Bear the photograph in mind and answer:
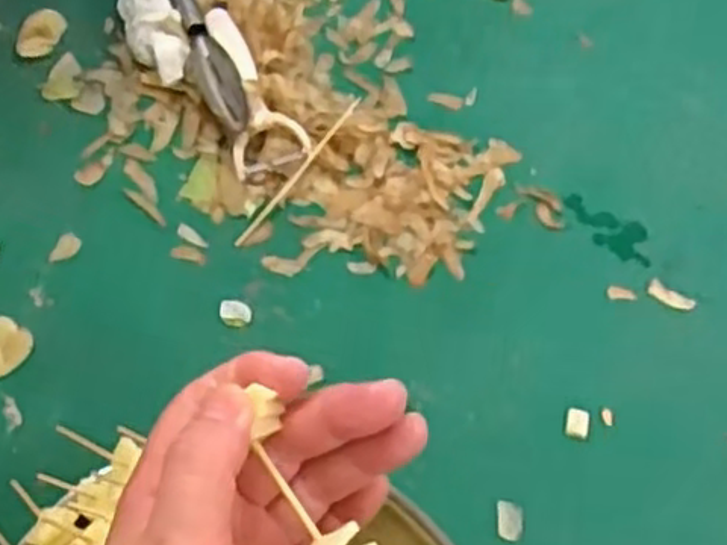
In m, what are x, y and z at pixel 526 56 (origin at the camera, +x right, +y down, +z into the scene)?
(0.133, -0.179, 0.832)

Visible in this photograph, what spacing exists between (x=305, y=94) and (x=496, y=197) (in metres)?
0.172

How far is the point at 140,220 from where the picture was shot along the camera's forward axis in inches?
28.32

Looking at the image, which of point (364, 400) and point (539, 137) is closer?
point (364, 400)

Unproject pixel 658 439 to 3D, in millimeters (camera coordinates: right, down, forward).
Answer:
(203, 117, 704)

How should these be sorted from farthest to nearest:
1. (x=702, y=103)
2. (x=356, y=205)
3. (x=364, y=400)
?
(x=702, y=103) → (x=356, y=205) → (x=364, y=400)

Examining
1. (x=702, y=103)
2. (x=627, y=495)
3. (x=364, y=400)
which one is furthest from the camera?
(x=702, y=103)

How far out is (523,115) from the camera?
0.805m

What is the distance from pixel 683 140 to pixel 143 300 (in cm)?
44.5

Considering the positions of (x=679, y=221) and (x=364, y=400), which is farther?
(x=679, y=221)

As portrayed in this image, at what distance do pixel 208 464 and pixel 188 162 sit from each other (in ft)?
1.673

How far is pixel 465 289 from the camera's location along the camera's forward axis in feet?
2.428

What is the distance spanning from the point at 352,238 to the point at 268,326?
9.6 cm

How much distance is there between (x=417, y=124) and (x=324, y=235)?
4.88 inches

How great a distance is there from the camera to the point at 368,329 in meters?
0.715

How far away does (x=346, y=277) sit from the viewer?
2.379 feet

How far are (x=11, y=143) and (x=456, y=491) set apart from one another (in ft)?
1.389

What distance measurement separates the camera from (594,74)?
2.727 ft

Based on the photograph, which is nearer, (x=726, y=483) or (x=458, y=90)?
(x=726, y=483)

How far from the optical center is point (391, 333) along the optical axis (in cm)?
71.7

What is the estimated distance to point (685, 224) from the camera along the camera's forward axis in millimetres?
777

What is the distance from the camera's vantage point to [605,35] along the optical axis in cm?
85.0

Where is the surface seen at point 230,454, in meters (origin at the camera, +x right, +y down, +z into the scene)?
(-0.037, 0.051, 0.267)
